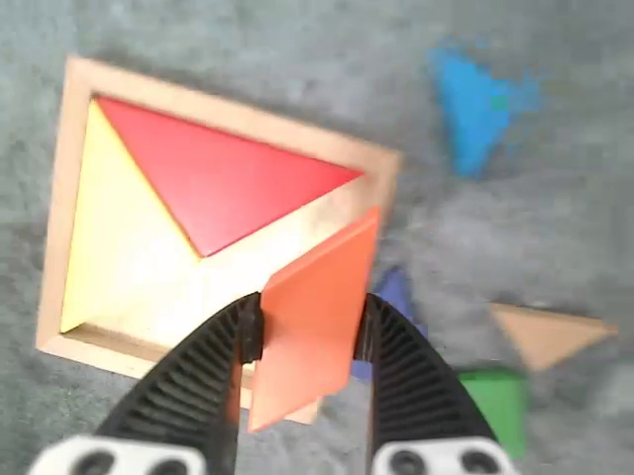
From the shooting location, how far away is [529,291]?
0.593 feet

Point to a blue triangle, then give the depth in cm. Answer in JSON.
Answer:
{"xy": [475, 110], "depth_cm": 15.5}

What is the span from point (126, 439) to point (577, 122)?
171mm

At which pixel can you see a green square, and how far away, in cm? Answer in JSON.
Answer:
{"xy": [499, 401], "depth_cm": 18.6}

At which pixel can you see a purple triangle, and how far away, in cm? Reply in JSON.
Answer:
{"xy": [396, 292], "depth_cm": 17.9}

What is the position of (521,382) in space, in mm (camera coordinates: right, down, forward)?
(87, 62, 186)

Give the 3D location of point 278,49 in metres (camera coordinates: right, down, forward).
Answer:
(-0.012, -0.066, 0.163)

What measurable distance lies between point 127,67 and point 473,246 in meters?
0.149

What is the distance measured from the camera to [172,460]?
7.4cm

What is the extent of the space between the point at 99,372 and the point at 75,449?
15.1 centimetres

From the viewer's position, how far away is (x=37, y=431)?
0.220 m

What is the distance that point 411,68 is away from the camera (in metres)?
0.161

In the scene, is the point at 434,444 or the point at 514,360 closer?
the point at 434,444

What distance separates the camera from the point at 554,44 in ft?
0.512

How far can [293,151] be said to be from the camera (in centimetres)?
16.2

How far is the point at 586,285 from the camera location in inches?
7.01

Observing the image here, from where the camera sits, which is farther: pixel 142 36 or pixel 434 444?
pixel 142 36

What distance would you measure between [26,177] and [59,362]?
0.086m

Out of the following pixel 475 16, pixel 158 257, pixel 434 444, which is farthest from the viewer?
pixel 158 257

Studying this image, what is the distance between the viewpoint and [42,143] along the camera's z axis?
17.9 centimetres

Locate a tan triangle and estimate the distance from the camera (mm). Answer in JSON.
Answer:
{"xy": [545, 331], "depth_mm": 178}
